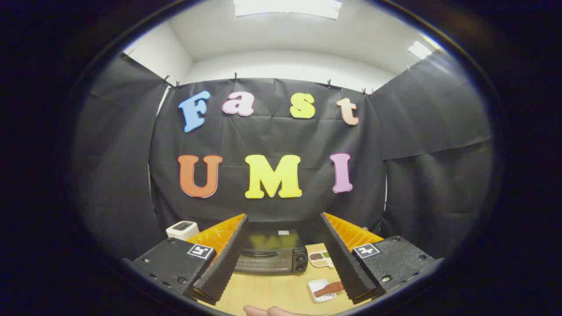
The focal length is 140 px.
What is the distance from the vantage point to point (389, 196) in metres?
0.851

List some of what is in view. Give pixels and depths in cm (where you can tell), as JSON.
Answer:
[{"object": "wooden table", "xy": [272, 292]}, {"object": "white toaster", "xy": [182, 229], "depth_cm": 49.6}, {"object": "black toaster oven", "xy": [271, 253], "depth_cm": 39.6}]

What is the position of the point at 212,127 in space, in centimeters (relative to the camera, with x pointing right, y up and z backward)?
(-49.9, 26.2, -85.4)

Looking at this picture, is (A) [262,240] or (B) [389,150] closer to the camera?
(A) [262,240]

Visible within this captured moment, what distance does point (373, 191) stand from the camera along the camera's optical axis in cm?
90.1

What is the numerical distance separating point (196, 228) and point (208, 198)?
0.792 feet

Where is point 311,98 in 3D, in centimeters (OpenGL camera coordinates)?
(21.7, 57.4, -102.1)

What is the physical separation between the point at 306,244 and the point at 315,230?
0.138 m

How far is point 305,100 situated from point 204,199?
108.6 cm

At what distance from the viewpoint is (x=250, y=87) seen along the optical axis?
96.4 centimetres

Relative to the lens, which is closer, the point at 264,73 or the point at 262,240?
the point at 262,240

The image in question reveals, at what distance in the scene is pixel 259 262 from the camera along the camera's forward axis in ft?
1.548

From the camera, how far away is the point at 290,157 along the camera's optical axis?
2.999ft

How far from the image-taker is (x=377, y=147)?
3.179ft

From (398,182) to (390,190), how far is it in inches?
4.41

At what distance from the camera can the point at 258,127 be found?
3.011 ft

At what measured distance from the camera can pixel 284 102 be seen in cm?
97.7
